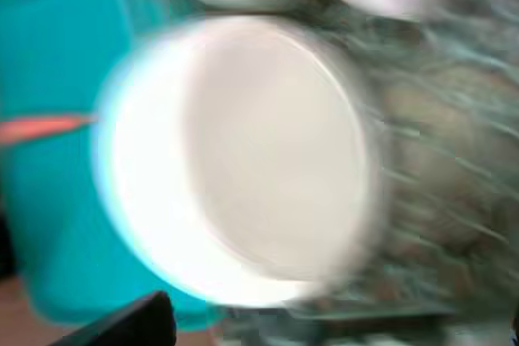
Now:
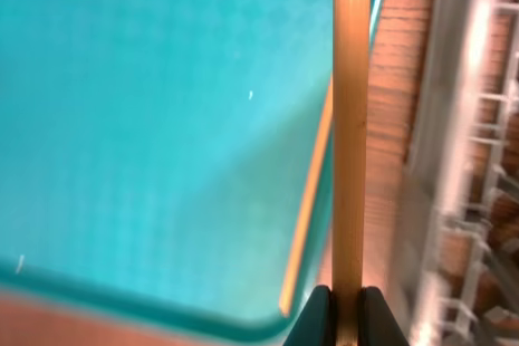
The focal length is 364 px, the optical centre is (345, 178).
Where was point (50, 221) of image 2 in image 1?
[91, 257]
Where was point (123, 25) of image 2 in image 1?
[95, 135]
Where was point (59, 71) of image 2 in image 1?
[76, 171]
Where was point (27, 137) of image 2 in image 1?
[71, 212]
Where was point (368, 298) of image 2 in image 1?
on the gripper
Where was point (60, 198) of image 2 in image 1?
[92, 241]
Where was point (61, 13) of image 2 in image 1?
[71, 140]
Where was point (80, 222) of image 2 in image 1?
[103, 253]
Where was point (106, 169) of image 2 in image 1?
[107, 217]
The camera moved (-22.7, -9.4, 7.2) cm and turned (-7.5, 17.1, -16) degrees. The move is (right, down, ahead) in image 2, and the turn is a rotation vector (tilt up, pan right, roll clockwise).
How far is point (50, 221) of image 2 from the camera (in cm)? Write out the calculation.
Match in image 1: (91, 257)
Lens distortion: small
Corrected for the turn = (91, 257) rotated by (7.5, -17.1, 16) degrees = (-127, 112)
Disparity in x = -127 - 50 = -177 px
Pixels from centre = -127 - 345 = -472 px
Depth = (focal length * move right - pixels from centre * move ahead) / disparity = (364 * (-22.7) - (-472) * 7.2) / (-177) = (-8262.8 - (-3398.4)) / (-177) = -4864.4 / (-177) = 27.5 cm
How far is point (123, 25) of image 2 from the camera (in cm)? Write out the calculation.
Match in image 1: (95, 135)
Lens distortion: small
Corrected for the turn = (95, 135) rotated by (7.5, -17.1, 16) degrees = (-90, -49)
Disparity in x = -90 - 123 = -213 px
Pixels from centre = -90 - 345 = -435 px
Depth = (focal length * move right - pixels from centre * move ahead) / disparity = (364 * (-22.7) - (-435) * 7.2) / (-213) = (-8262.8 - (-3132)) / (-213) = -5130.8 / (-213) = 24.1 cm
